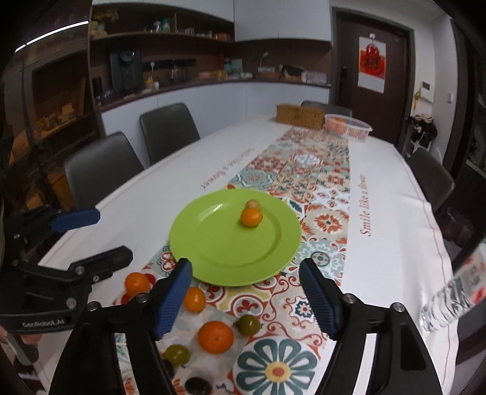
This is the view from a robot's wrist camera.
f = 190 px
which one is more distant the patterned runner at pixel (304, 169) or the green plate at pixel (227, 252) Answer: patterned runner
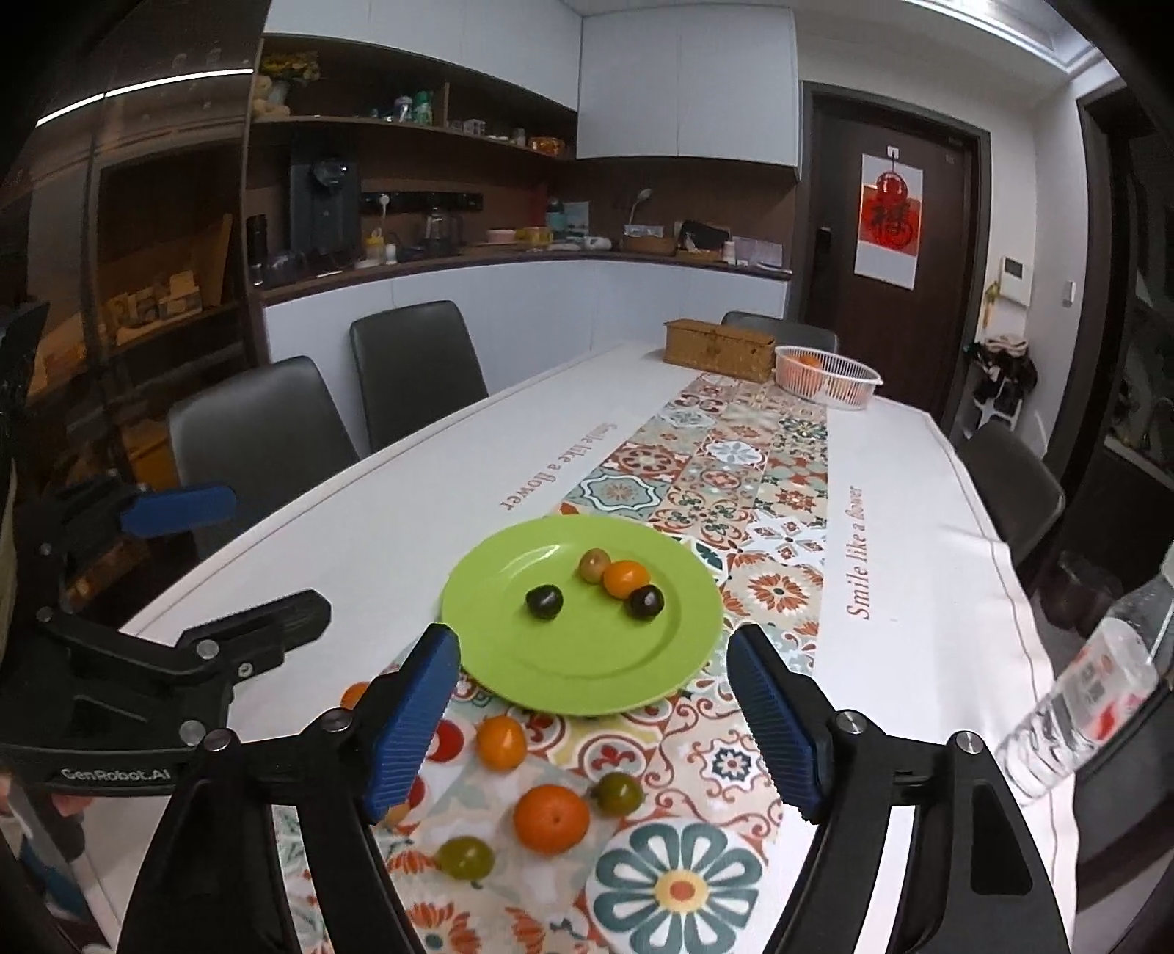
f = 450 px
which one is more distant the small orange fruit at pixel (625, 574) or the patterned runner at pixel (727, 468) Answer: patterned runner
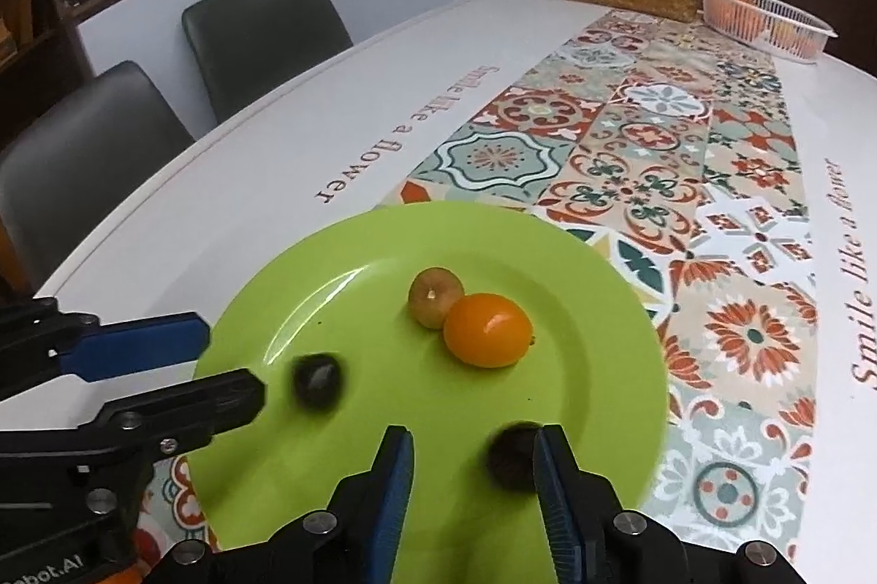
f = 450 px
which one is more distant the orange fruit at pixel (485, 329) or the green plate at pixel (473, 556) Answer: orange fruit
